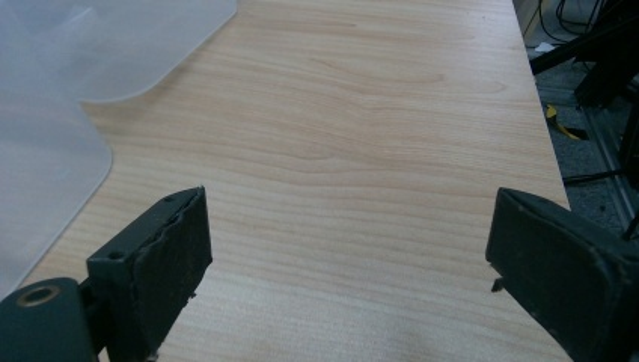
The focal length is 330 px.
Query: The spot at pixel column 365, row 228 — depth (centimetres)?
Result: 16.1 cm
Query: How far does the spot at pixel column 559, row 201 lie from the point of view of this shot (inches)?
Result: 6.7 in
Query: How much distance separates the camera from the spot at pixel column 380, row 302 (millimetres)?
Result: 139 mm
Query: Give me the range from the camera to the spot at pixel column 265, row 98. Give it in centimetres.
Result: 22.1 cm
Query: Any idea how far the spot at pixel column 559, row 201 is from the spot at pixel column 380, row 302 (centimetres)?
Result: 11.3 cm
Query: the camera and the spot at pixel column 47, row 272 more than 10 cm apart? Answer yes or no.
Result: yes
